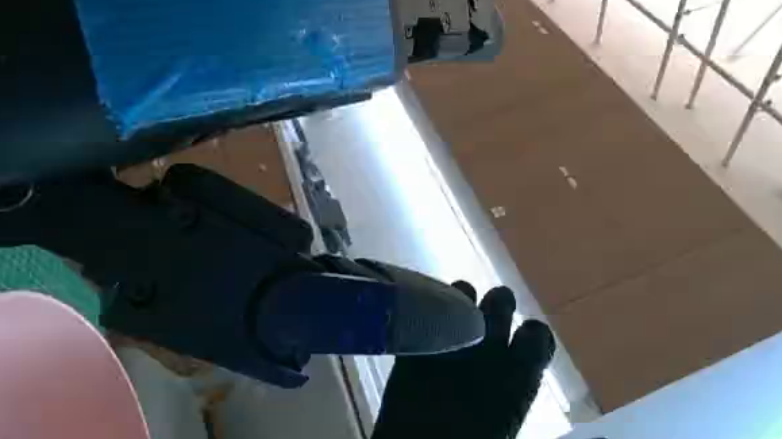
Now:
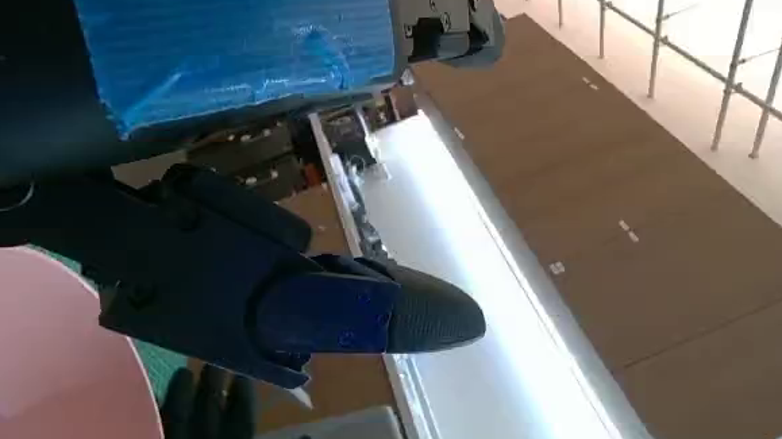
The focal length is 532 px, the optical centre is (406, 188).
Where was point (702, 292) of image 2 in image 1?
[633, 236]
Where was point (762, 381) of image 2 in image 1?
[680, 319]
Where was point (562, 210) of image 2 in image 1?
[506, 154]
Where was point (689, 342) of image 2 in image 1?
[618, 283]
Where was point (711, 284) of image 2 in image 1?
[641, 229]
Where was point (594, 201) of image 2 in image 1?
[537, 147]
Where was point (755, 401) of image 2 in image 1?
[672, 337]
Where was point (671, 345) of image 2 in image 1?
[602, 286]
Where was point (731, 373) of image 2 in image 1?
[653, 312]
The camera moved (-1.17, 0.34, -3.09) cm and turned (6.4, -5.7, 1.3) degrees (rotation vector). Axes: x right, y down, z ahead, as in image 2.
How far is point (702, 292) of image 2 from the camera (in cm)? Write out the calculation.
Match in image 1: (633, 236)
Lens distortion: small
Corrected for the turn = (633, 236) rotated by (-6.4, 5.7, -1.3) degrees = (705, 295)
Disparity in x = 705 − 702 = 3 px, too small to triangulate
Depth ≈ 192.5 cm
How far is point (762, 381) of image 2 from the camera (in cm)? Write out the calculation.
Match in image 1: (680, 319)
Lens distortion: small
Corrected for the turn = (680, 319) rotated by (-6.4, 5.7, -1.3) degrees = (766, 387)
Disparity in y = 387 − 381 = 6 px, too small to triangulate
Depth ≈ 166.6 cm
